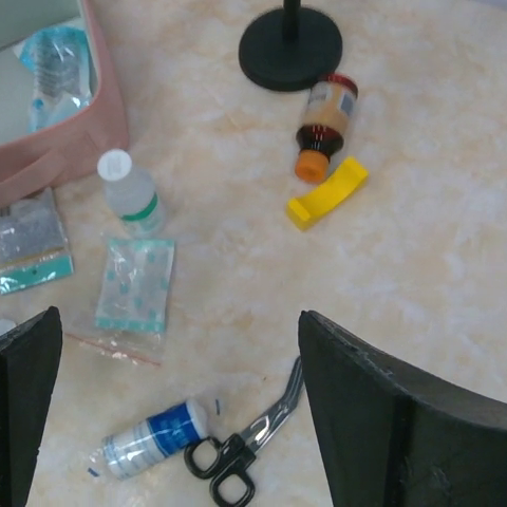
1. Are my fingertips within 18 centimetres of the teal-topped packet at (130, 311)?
no
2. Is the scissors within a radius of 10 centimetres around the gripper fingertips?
no
